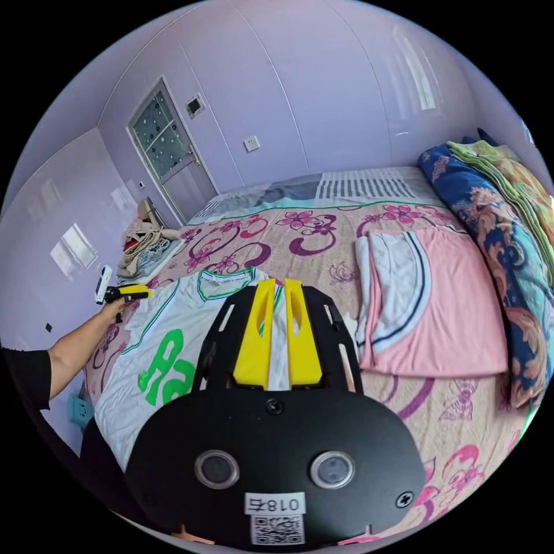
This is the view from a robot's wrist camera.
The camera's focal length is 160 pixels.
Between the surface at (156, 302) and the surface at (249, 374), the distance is 60.4cm.
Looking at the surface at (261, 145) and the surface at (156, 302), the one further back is the surface at (261, 145).
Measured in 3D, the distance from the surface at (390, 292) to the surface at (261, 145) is 127.3cm.
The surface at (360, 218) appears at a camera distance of 45.6cm.
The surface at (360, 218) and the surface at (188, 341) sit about 59.8cm from each other.
